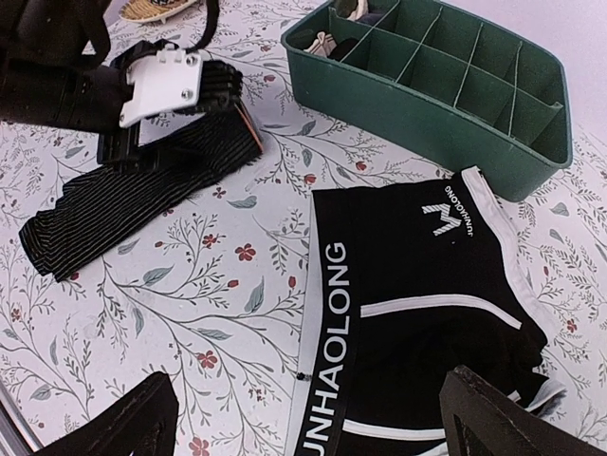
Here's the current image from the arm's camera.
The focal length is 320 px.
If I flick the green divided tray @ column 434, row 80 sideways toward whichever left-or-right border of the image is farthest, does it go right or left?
Left.

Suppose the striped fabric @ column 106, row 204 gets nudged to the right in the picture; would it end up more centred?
Yes.

